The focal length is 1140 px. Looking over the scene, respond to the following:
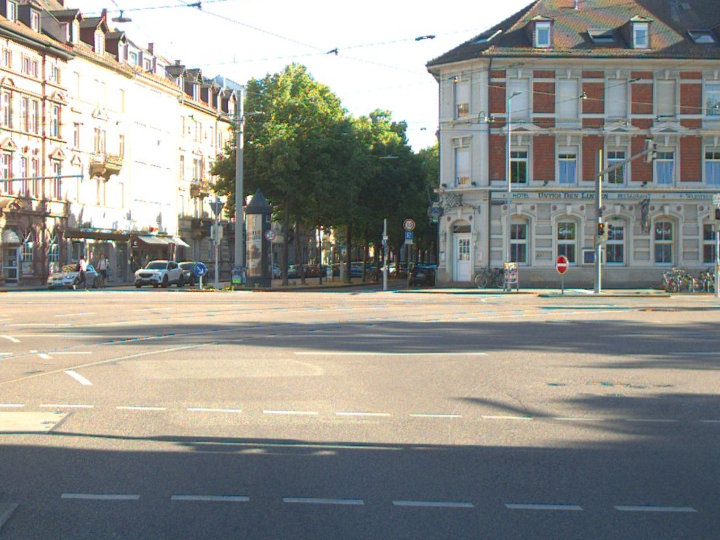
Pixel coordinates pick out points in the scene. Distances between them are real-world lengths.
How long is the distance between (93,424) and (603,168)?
5237 cm

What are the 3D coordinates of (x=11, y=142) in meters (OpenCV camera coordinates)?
(-20.91, -7.30, 66.92)

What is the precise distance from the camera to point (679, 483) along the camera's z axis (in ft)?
26.3

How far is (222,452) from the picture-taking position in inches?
335

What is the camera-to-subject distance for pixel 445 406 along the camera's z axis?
11330 millimetres

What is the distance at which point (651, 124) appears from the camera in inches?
2351

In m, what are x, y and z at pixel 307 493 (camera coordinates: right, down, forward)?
(-0.34, 1.36, 7.29)

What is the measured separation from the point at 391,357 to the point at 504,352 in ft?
6.83

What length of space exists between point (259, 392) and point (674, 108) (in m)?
51.7

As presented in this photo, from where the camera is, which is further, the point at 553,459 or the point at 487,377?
the point at 487,377

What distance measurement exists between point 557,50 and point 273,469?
176 feet

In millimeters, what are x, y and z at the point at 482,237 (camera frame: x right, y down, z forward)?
(6163, -1544, 58715)

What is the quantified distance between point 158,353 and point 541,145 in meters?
45.3

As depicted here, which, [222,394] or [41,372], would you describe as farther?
[41,372]

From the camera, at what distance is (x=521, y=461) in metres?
8.57

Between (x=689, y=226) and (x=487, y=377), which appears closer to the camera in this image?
(x=487, y=377)

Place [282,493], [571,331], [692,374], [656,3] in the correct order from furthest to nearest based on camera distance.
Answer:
[656,3] → [571,331] → [692,374] → [282,493]

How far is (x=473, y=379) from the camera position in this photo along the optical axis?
45.2 ft

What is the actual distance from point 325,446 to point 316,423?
127 centimetres

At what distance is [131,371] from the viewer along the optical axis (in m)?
13.5

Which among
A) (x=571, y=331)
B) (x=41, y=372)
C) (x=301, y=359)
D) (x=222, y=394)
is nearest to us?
(x=222, y=394)

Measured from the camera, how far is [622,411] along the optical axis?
11.6 metres

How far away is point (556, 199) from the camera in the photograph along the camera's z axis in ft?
194
